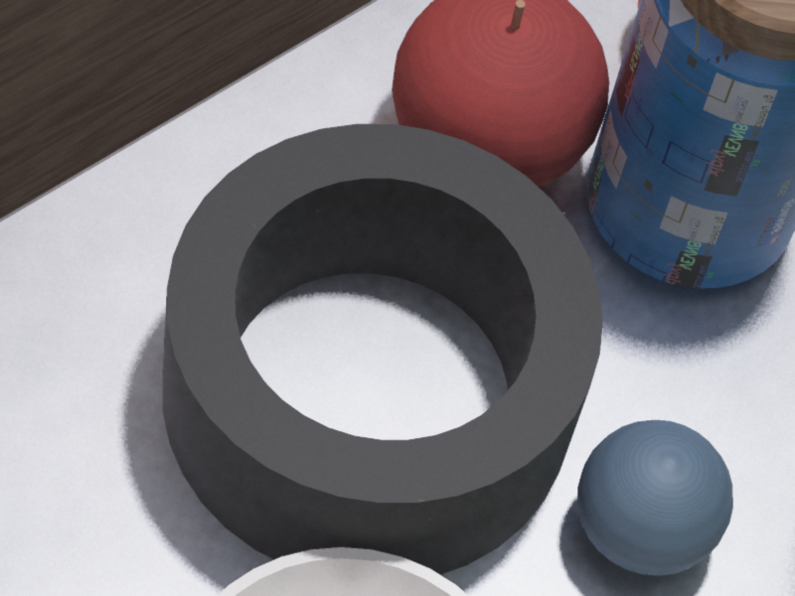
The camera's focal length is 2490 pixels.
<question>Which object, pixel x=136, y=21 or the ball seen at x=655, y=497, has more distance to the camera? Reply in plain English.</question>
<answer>Farther: pixel x=136, y=21</answer>
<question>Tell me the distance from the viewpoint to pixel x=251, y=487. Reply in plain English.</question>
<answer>Looks like 61.4 cm.</answer>
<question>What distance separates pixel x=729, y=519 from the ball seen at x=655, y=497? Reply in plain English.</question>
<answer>About 2.6 cm, straight-line.</answer>
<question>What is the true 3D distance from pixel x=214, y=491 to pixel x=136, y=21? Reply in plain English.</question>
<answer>52.6 cm</answer>
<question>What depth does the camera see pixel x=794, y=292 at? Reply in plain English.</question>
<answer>Somewhere near 69.8 cm.</answer>
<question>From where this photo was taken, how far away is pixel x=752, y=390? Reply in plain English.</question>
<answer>Its depth is about 68.0 cm.</answer>
